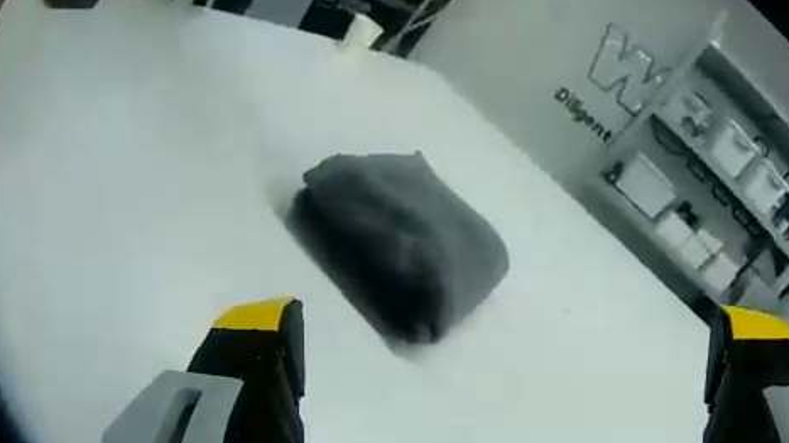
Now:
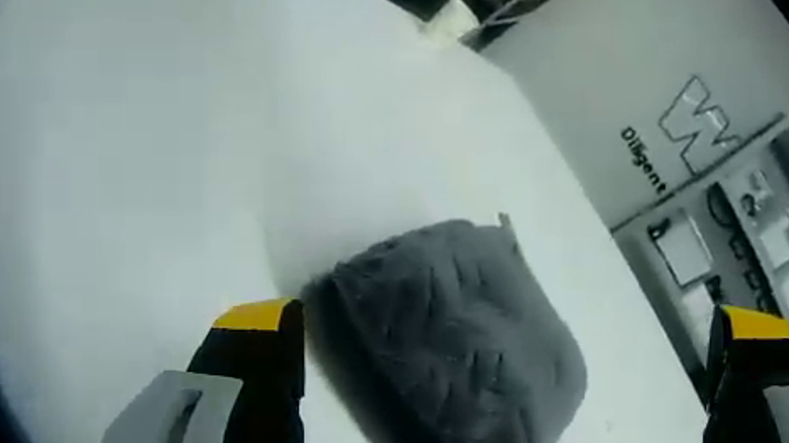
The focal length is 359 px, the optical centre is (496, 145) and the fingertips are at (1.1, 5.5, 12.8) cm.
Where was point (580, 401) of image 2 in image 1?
[505, 270]
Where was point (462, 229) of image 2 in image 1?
[386, 157]
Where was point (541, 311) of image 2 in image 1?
[452, 201]
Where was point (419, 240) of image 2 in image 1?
[354, 158]
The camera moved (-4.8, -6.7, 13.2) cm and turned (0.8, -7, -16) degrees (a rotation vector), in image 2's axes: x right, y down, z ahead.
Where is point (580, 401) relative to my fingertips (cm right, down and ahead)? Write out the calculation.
In image 1: (505, 270)
Lens distortion: too large to triangulate
Estimated depth ≈ 22.8 cm
Right of the camera ≈ 6.7 cm
Down from the camera ≈ 20.5 cm
From the fingertips = (right, down, depth) − fingertips = (6.7, 20.5, 22.8) − (1.1, 5.5, 12.8) = (5.6, 15.0, 10.0) cm
Is that point where the fingertips would close? no
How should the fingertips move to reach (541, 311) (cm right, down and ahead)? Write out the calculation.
In image 1: (452, 201)
Lens distortion: too large to triangulate
Estimated depth ≈ 24.2 cm
Right of the camera ≈ 3.3 cm
Down from the camera ≈ 12.2 cm
From the fingertips = (right, down, depth) − fingertips = (3.3, 12.2, 24.2) − (1.1, 5.5, 12.8) = (2.2, 6.7, 11.4) cm
Is that point where the fingertips would close? no
